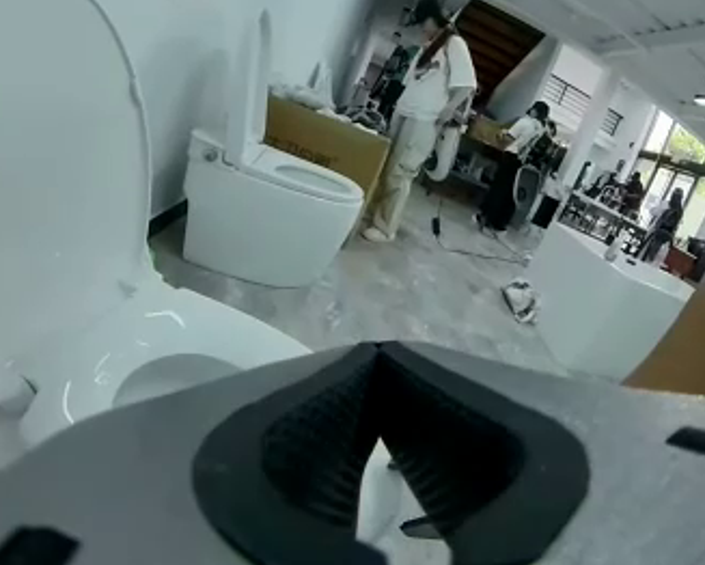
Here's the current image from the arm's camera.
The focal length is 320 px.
From the viewpoint of this shot, is the surface at <542, 221> under 200 cm away?
=> Nope
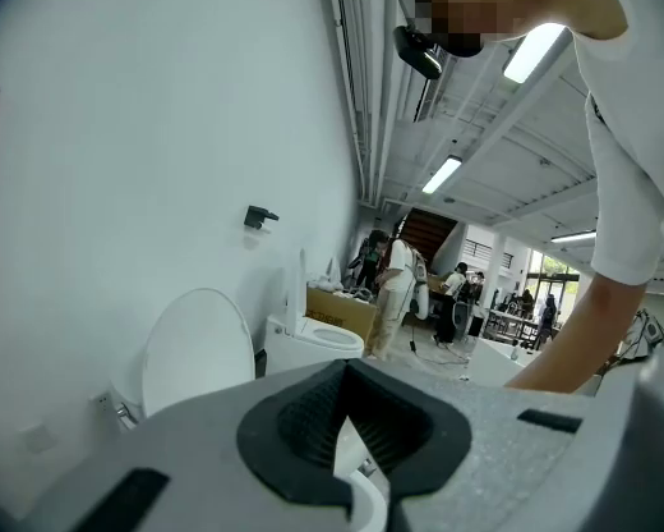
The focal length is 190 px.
From the viewpoint of this shot, is the surface at <469, 358> under 400 cm away?
=> Yep
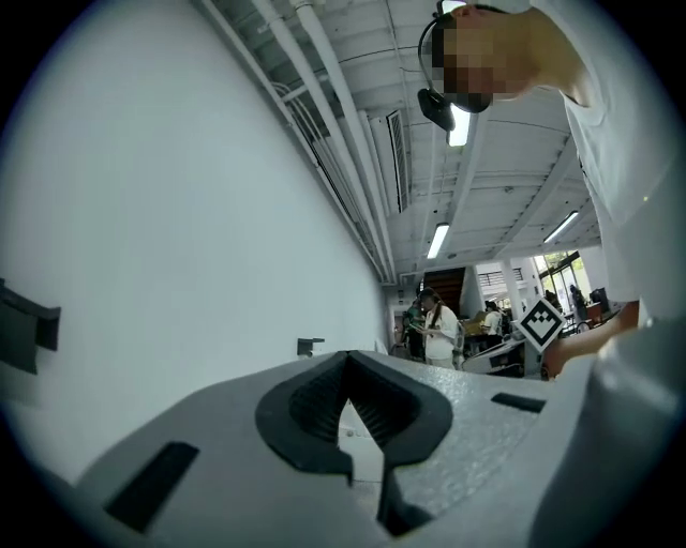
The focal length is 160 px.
From the viewpoint of this shot, is the surface at <346, 242> under 120 cm away?
=> Nope
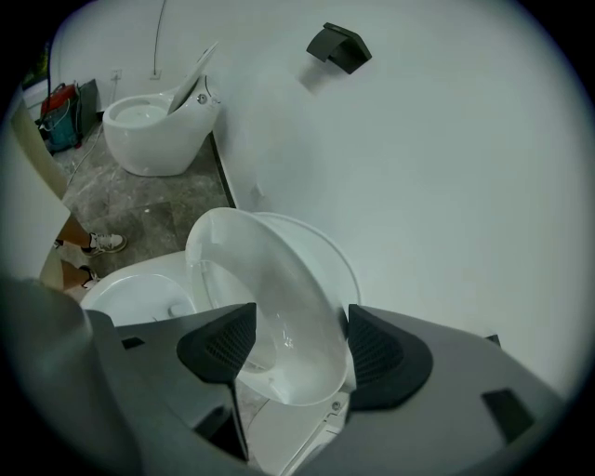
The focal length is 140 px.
From the viewpoint of this shot, is the surface at <182, 221> under 150 cm away?
=> Yep
